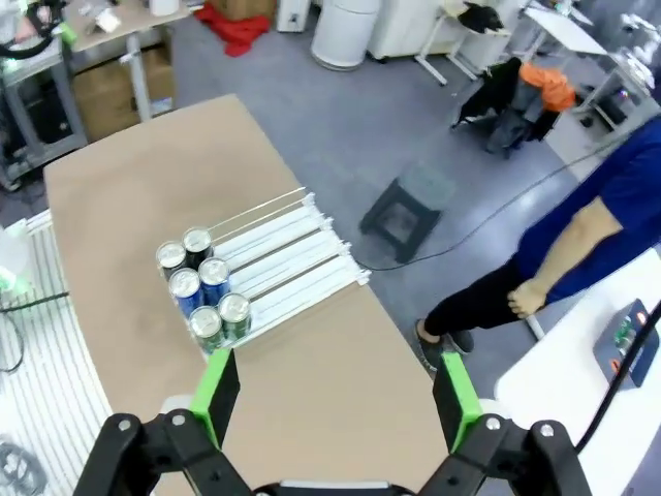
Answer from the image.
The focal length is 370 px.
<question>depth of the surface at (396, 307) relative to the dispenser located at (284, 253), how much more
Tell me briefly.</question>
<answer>Around 0.99 m deeper.</answer>
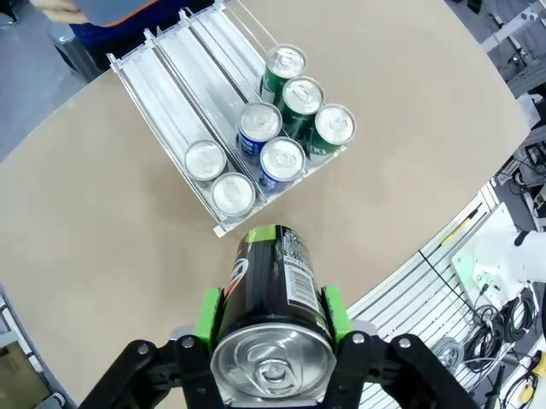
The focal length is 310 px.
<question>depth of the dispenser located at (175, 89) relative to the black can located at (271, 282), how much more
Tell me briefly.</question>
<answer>Around 0.35 m deeper.</answer>
